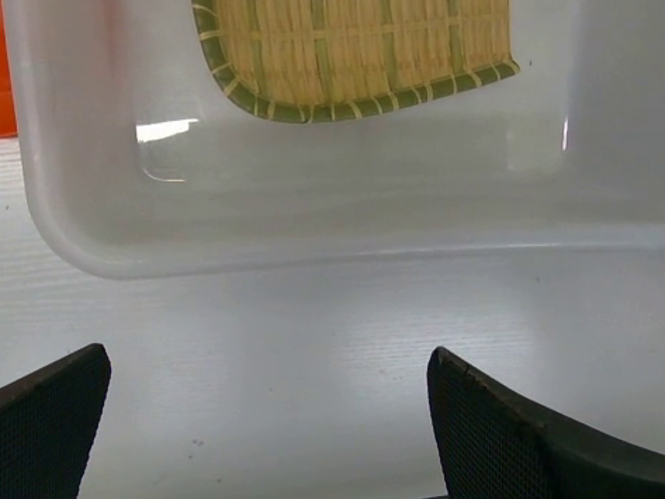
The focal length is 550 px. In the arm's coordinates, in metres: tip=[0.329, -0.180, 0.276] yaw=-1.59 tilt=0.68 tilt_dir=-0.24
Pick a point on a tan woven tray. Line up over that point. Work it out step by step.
Tan woven tray: pixel (357, 21)
Spot straight below the gripper: (227, 266)
Gap right in the picture ≈ 0.095 m
Gap up in the picture ≈ 0.147 m
Picture right, in the arm's axes = (cos(yaw), sin(yaw)) = (cos(-1.59), sin(-1.59)) = (-0.019, -1.000)
Picture up, in the arm's axes = (-sin(yaw), cos(yaw)) = (1.000, -0.019)
Move = gap right * picture right + gap up * picture up = 0.095 * (-0.019, -1.000) + 0.147 * (1.000, -0.019) = (0.145, -0.098) m
New position = tip + move = (0.329, -0.180) + (0.145, -0.098) = (0.474, -0.278) m
Distance to move = sqrt(0.145^2 + (-0.098)^2) = 0.175 m
Already lined up (within 0.02 m)? 0.175 >= 0.02, so no
